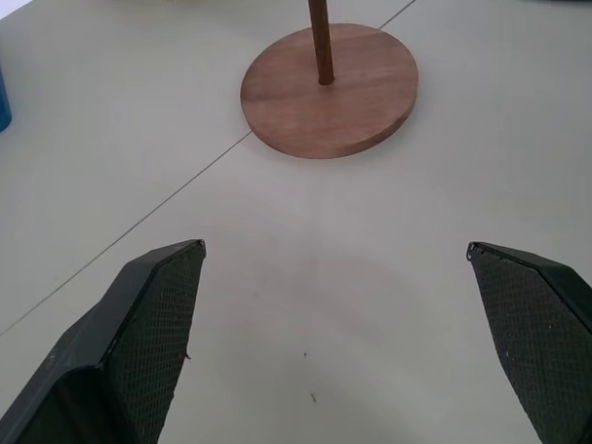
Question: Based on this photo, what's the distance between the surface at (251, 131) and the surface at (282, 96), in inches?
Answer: about 1.5 inches

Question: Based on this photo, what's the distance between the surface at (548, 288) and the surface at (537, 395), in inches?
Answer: about 0.8 inches

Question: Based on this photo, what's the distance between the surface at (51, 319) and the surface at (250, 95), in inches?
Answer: about 8.8 inches

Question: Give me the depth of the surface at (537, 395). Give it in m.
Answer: about 0.072 metres

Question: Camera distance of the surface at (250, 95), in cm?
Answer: about 32.0 centimetres

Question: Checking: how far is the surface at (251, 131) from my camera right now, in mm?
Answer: about 314 millimetres

